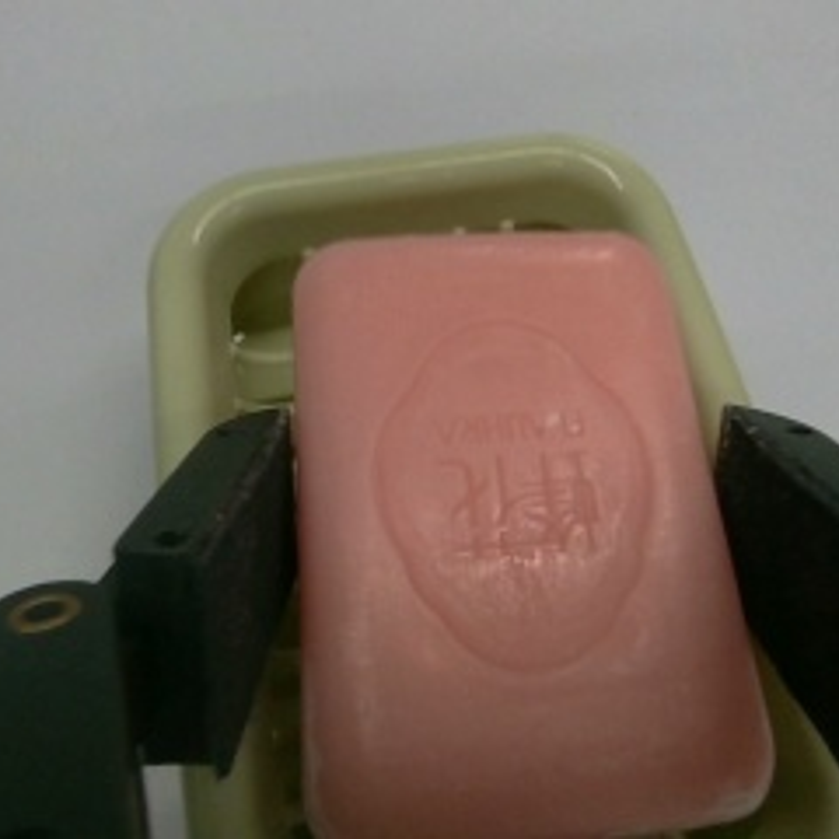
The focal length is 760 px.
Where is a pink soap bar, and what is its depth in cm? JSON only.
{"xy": [533, 690], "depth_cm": 7.3}
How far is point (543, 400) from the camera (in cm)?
9.7
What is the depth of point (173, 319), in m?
0.115
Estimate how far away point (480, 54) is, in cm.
17.8
